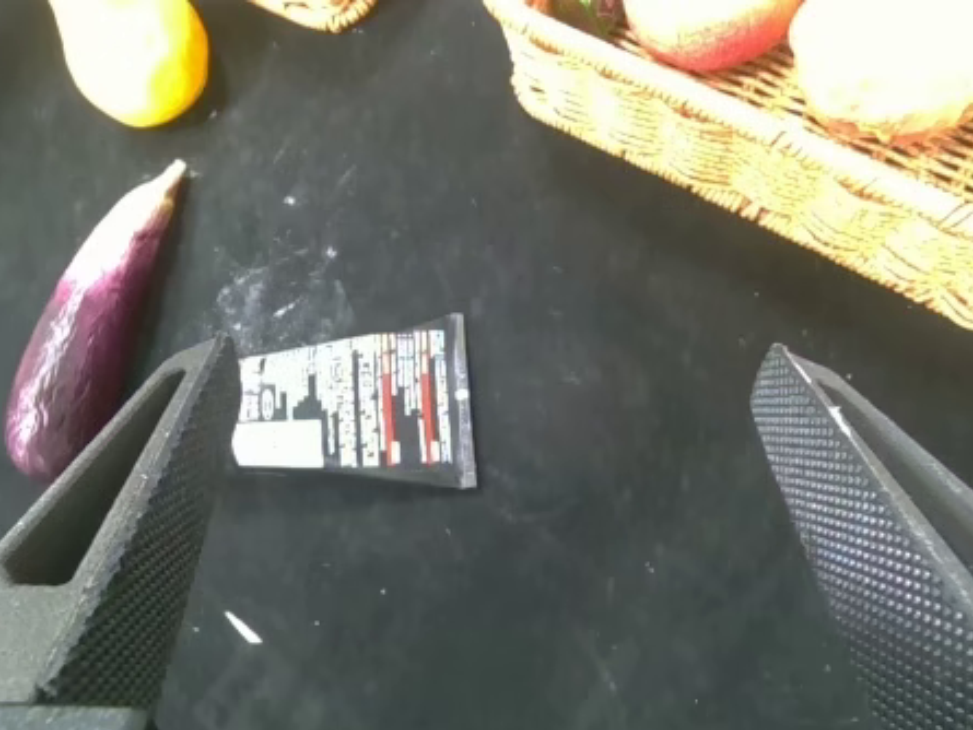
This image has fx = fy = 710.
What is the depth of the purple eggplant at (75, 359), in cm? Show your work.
Physical size ≈ 14.4 cm
Opposite edges: (42, 478), (120, 200)
Size in the image = √((120 − 42)² + (478 − 200)²) = 289 px
Distance from the camera = focal length × physical size / size in the image = 710 × 14.4 / 289 = 35.4 cm
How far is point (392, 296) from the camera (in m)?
0.329
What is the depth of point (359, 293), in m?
0.334
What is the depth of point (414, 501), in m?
0.308
